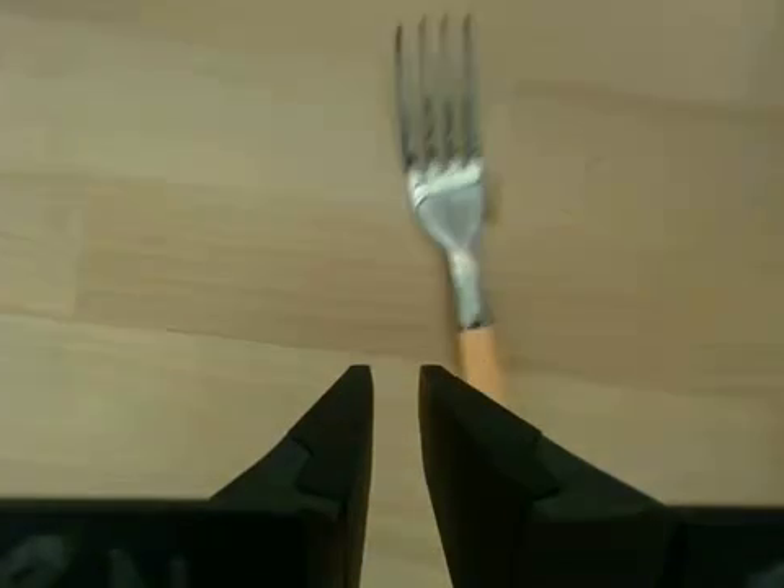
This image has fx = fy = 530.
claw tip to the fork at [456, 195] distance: 8cm.
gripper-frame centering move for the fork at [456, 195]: 2cm right; 3cm up.
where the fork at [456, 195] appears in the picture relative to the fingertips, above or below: Above.
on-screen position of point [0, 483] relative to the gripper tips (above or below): Below.
